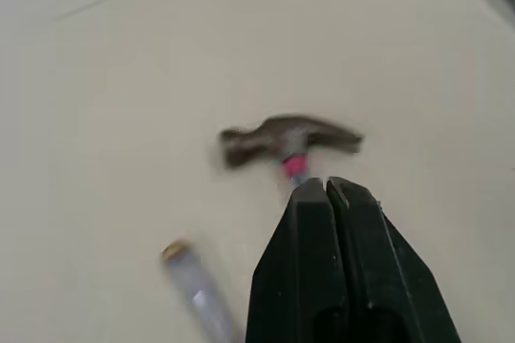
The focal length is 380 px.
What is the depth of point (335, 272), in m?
0.063
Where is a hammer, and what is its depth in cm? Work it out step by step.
Position in the image: (285, 138)
Endpoints: (283, 169), (296, 116)
Apparent size = √((296 - 283)² + (169 - 116)²) = 55 px
Physical size ≈ 2.9 cm
Distance = focal length × physical size / apparent size = 380 × 2.9 / 55 = 20.0 cm
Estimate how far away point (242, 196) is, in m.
0.194
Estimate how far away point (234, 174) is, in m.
0.199
